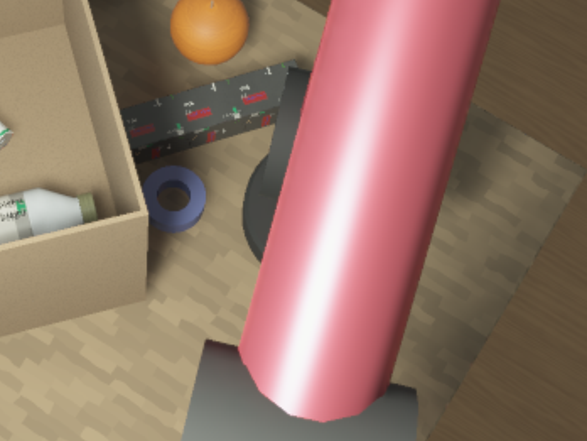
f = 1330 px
the box at (204, 114) camera depth:
1.2m.
camera depth of the surface at (250, 36):
1.3m.
lens-to-surface at (316, 259) distance:
0.7m.
